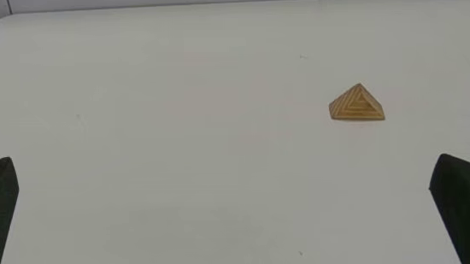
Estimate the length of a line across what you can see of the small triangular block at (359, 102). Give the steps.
Physical size ≈ 4.1 cm
Edge pixels: (331, 102), (378, 102)
Apparent size = 378 - 331 = 47 px
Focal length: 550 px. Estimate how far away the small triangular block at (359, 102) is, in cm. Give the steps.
Distance = focal length · physical size / apparent size = 550 · 4.1 / 47 = 48.0 cm
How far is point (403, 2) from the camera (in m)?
0.683
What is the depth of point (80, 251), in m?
0.390
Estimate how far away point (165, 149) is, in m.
0.475
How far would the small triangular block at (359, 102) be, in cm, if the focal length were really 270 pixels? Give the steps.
Distance = focal length · physical size / apparent size = 270 · 4.1 / 47 = 23.6 cm
